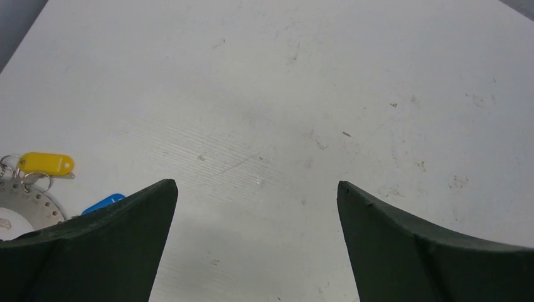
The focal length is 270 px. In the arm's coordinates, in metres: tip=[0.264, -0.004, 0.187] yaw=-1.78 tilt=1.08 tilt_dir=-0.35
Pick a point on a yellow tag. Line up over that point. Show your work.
Yellow tag: at (52, 163)
Spot straight below the gripper: (225, 195)
Gap right in the picture ≈ -0.181 m
Gap up in the picture ≈ 0.030 m
Picture right, in the arm's axes = (cos(yaw), sin(yaw)) = (cos(-1.78), sin(-1.78)) = (-0.208, -0.978)
Picture up, in the arm's axes = (-sin(yaw), cos(yaw)) = (0.978, -0.208)
Move = gap right × picture right + gap up × picture up = -0.181 × (-0.208, -0.978) + 0.030 × (0.978, -0.208) = (0.067, 0.171) m
Target = tip + move = (0.264, -0.004) + (0.067, 0.171) = (0.331, 0.167) m
Distance to move = √(0.067² + 0.171²) = 0.184 m
Lined up already (within 0.02 m)? 0.184 ≥ 0.02, so no
